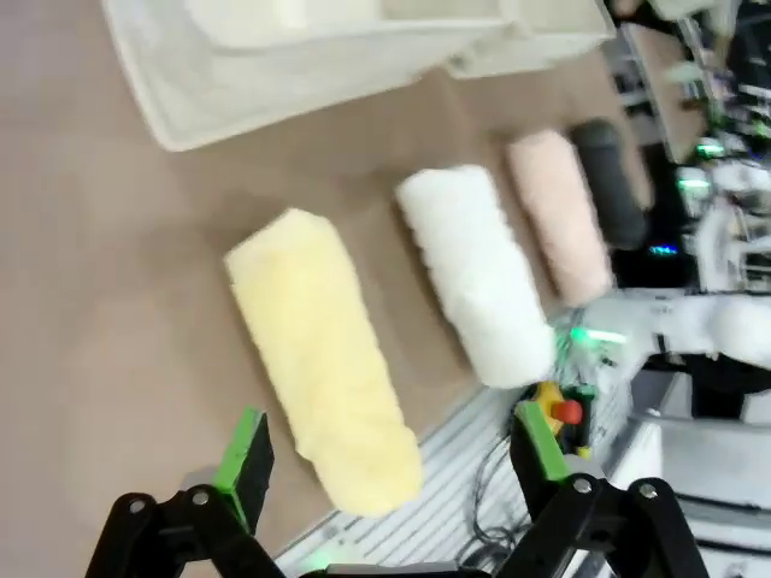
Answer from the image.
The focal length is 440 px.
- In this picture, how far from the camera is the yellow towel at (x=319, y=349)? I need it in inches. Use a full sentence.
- The range from the camera to the yellow towel at (x=319, y=349) is 10.8 inches.
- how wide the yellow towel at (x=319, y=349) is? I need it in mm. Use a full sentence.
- The breadth of the yellow towel at (x=319, y=349) is about 78 millimeters.
